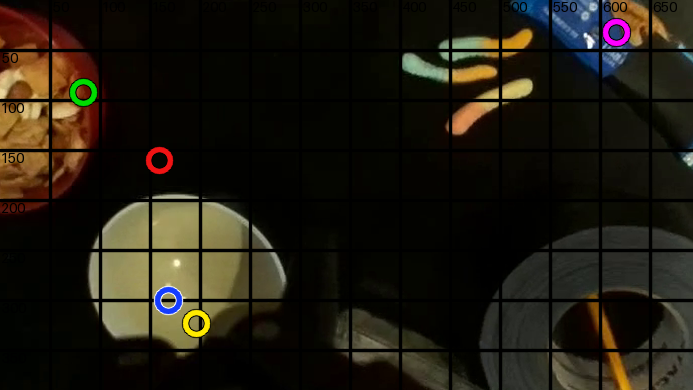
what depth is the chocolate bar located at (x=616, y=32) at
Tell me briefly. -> Somewhere near 39 cm.
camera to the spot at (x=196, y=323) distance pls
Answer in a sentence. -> I'd estimate 47 cm.
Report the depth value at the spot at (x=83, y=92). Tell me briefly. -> Looks like 43 cm.
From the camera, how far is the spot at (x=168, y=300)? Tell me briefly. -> Roughly 47 cm from the viewpoint.
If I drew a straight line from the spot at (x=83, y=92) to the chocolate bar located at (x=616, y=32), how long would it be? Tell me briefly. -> About 30 cm, straight-line.
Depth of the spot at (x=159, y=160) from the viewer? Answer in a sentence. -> I'd say 47 cm.
